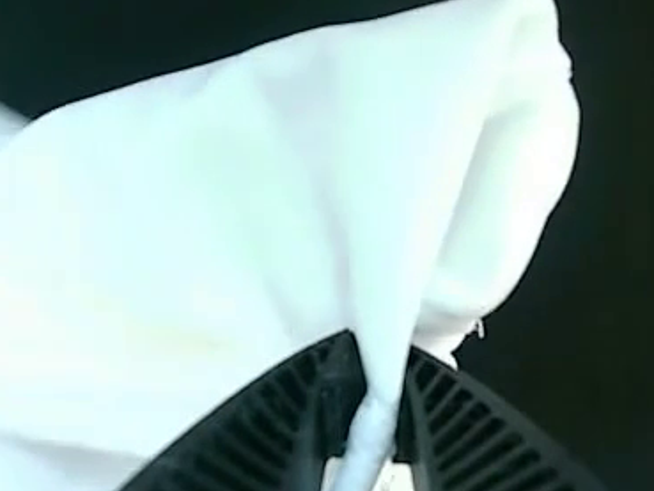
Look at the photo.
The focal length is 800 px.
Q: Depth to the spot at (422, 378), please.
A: The range from the camera to the spot at (422, 378) is 0.124 m.
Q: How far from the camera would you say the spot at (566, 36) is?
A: The spot at (566, 36) has a depth from the camera of 0.228 m.
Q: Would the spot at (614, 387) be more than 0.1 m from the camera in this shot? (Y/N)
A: Y
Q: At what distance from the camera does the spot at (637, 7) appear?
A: The depth at the spot at (637, 7) is 0.226 m.
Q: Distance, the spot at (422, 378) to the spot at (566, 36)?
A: Measured point to point, the spot at (422, 378) and the spot at (566, 36) are 0.143 m apart.
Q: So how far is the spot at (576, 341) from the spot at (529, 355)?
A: A straight line from the spot at (576, 341) to the spot at (529, 355) would be 0.015 m long.
